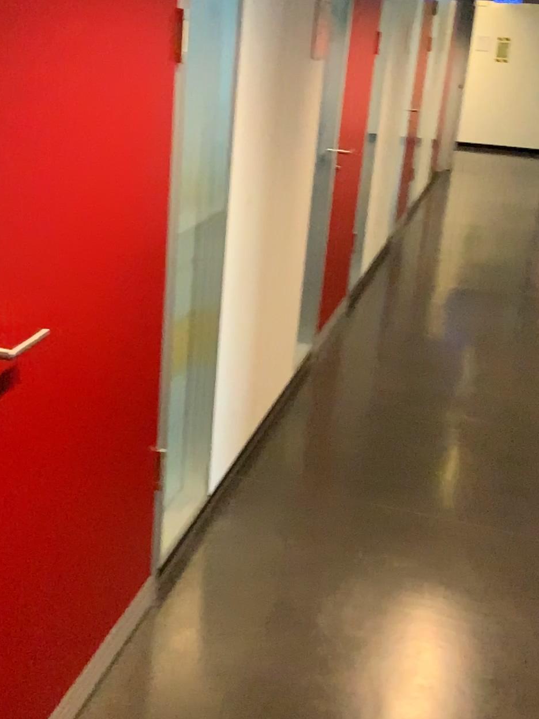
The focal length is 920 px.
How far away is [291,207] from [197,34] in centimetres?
132

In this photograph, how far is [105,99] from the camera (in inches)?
70.9

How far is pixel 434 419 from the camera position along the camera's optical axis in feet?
13.5

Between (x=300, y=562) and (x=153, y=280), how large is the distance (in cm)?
115

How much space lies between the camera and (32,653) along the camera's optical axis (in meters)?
1.90

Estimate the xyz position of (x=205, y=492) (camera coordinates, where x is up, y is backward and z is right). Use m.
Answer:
(-0.46, -3.17, -0.22)

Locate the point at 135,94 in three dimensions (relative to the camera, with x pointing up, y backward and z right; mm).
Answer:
(568, -1951, -286)

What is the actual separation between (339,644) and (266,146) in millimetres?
1594

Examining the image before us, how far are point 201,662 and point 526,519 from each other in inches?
56.3

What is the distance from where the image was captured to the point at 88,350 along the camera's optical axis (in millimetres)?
1938

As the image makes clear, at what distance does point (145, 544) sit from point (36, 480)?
2.57ft

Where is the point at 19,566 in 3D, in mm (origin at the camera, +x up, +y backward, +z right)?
(-400, -1781, -484)

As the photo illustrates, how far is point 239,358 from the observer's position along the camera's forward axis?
10.6ft

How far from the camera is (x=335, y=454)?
3.70 m

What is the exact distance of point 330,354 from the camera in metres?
4.78

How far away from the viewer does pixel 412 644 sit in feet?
8.51

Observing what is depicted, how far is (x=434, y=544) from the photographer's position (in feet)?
10.2
